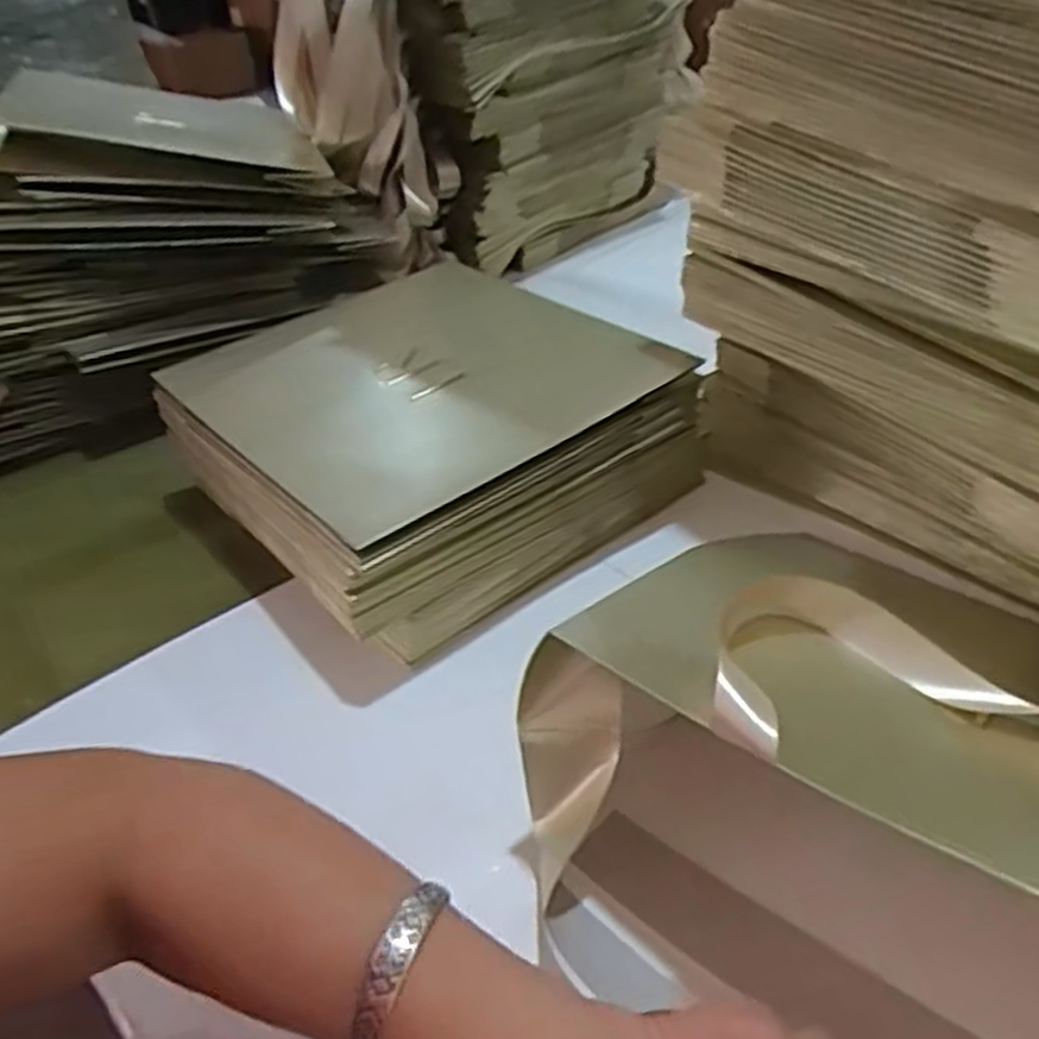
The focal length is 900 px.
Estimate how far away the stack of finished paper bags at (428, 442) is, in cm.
69.0
